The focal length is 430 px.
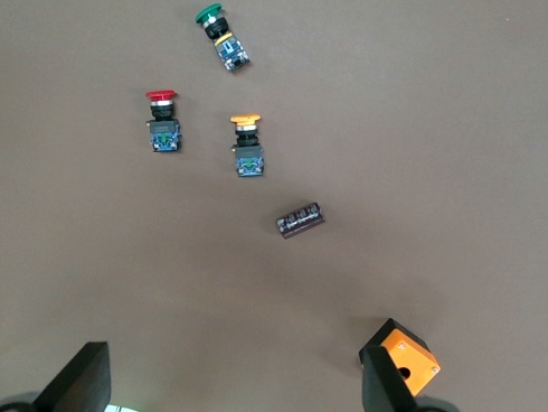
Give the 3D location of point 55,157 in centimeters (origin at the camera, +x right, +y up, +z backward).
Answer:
(-30.6, 6.8, -59.8)

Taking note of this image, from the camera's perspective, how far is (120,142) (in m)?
0.591

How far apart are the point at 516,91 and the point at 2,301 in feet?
2.610

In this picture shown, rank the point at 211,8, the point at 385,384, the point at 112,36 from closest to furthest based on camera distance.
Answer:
the point at 385,384 → the point at 211,8 → the point at 112,36

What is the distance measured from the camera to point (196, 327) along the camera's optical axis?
0.658 meters

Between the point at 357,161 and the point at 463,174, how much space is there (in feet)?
0.478

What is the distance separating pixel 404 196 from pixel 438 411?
1.685 ft

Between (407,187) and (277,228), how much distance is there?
18.8 cm

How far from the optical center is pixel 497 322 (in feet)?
2.107

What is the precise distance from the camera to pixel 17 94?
579 mm

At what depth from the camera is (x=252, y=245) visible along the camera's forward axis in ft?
2.042

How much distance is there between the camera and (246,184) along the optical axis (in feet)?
1.970

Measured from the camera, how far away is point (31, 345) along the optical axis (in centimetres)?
67.4

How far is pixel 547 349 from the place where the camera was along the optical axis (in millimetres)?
651

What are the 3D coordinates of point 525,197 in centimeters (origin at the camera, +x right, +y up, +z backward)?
(34.5, 1.2, -59.5)

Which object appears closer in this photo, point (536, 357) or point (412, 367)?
point (412, 367)

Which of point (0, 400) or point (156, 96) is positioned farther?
point (0, 400)

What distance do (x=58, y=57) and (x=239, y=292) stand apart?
409 mm

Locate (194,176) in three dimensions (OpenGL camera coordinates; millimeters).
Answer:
(-111, 41, -600)

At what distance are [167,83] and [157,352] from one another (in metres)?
0.404

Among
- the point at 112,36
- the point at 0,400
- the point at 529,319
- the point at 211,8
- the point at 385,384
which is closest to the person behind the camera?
the point at 385,384

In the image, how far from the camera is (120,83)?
57.1 cm
